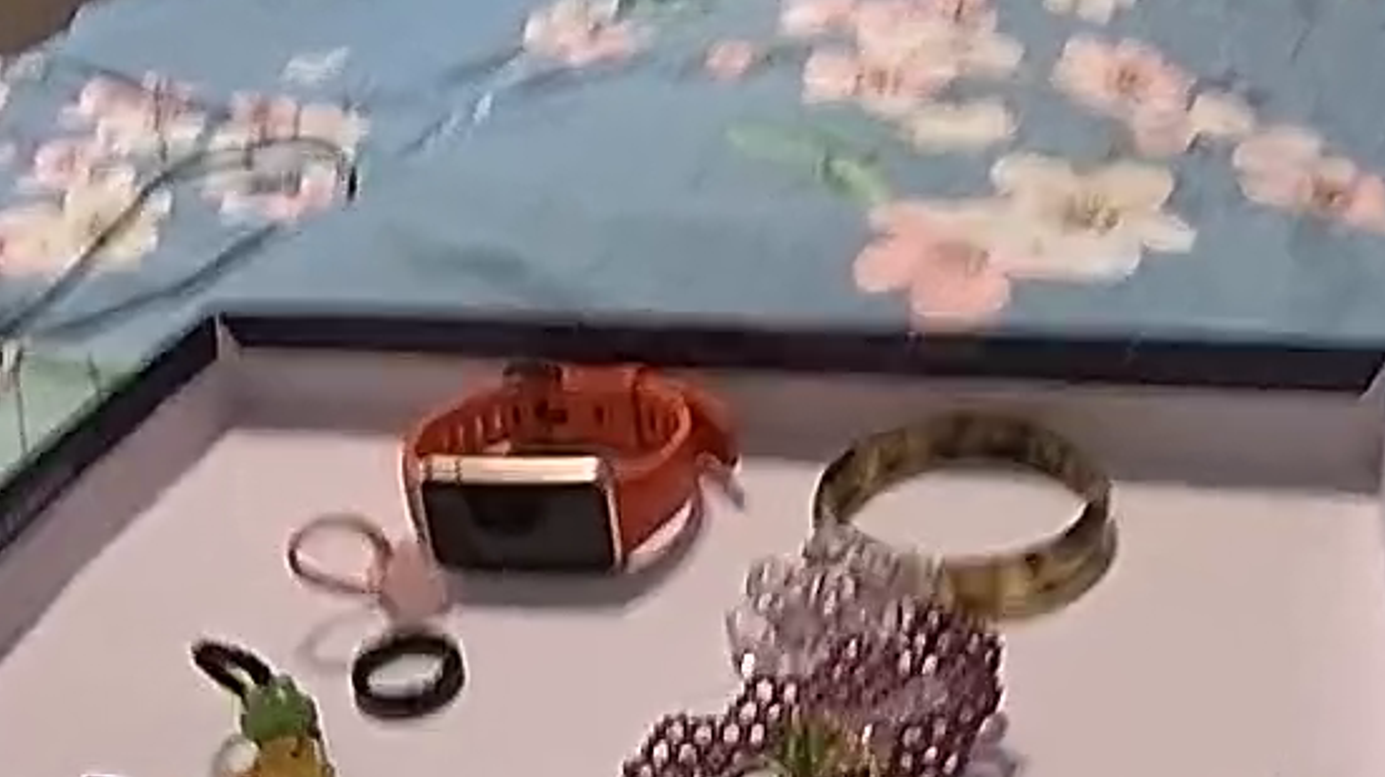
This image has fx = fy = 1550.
* **the orange watch seen at (566, 511) width:** 6.7 centimeters.
* **the orange watch seen at (566, 511) depth (from camera):** 31.6 centimeters.
